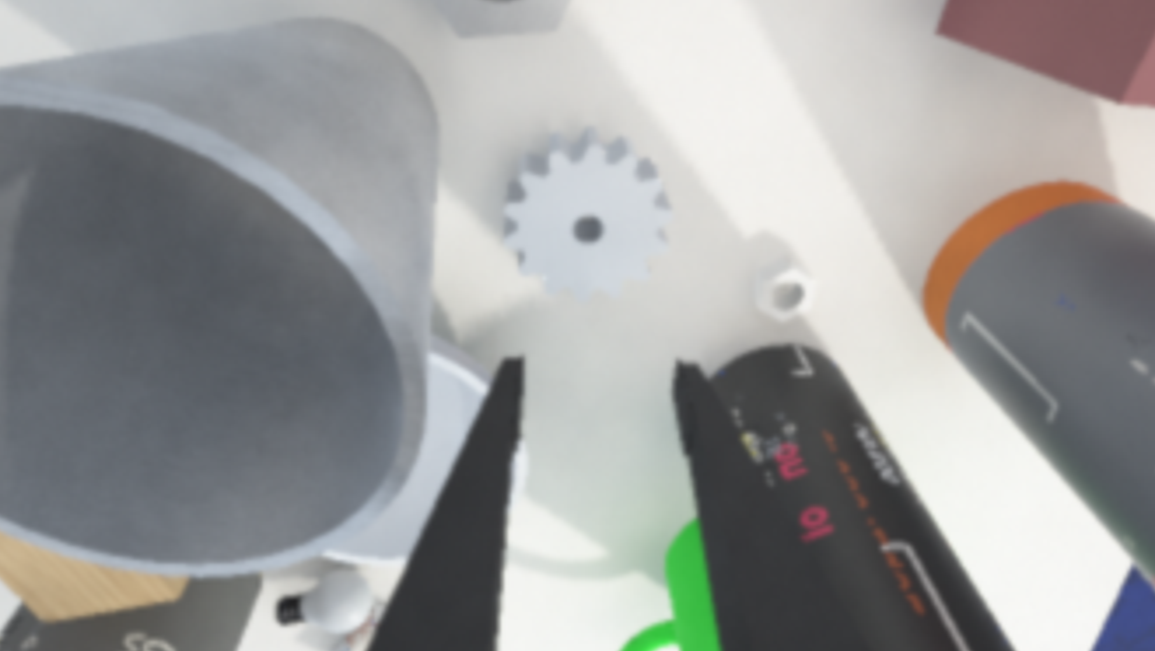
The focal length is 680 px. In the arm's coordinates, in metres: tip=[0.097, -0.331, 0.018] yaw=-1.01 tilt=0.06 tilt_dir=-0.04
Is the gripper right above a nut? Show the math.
Nut: pixel (789, 299)
Spot straight below the gripper: (587, 275)
Offset right in the picture: about 0.065 m
Offset up in the picture: about -0.016 m
Picture right, in the arm's axes = (cos(yaw), sin(yaw)) = (cos(-1.01), sin(-1.01)) = (0.532, -0.847)
Picture up, in the arm's axes = (-sin(yaw), cos(yaw)) = (0.847, 0.532)
Move = offset right * picture right + offset up * picture up = 0.065 * (0.532, -0.847) + (-0.016) * (0.847, 0.532) = (0.021, -0.064) m
New position = tip + move = (0.097, -0.331) + (0.021, -0.064) = (0.118, -0.395) m
Distance to move = sqrt(0.021^2 + (-0.064)^2) = 0.067 m
Lined up (within 0.02 m)? 0.067 >= 0.02, so no
